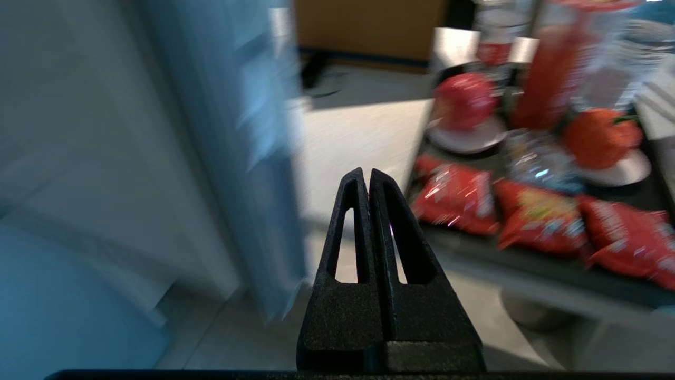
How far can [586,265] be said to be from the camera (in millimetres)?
333

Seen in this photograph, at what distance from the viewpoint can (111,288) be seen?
0.82 metres

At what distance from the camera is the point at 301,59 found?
720 mm

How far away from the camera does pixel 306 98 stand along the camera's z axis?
60.5 centimetres

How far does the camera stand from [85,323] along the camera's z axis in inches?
29.69

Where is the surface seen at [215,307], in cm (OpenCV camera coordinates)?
(-44.7, 40.7, 120.9)

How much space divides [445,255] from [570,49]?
304 millimetres

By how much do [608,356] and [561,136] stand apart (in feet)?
2.82

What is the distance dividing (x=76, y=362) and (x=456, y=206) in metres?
0.89

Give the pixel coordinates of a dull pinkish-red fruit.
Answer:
(464, 100)

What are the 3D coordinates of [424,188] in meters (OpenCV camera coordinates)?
(0.100, -0.007, 0.400)

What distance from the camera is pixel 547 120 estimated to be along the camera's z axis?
1.575ft

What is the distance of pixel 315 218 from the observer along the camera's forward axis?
1.378ft

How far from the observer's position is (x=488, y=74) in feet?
1.77

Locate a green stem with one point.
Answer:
[624,119]

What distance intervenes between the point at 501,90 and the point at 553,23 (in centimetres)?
15.2
